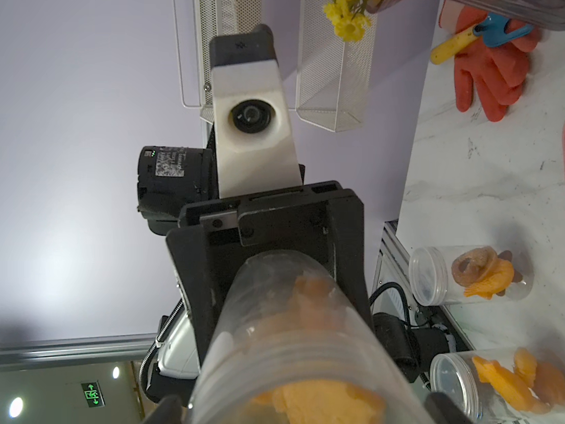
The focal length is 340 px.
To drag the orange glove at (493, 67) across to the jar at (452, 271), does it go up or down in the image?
Down
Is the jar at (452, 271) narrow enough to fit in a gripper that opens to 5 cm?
No
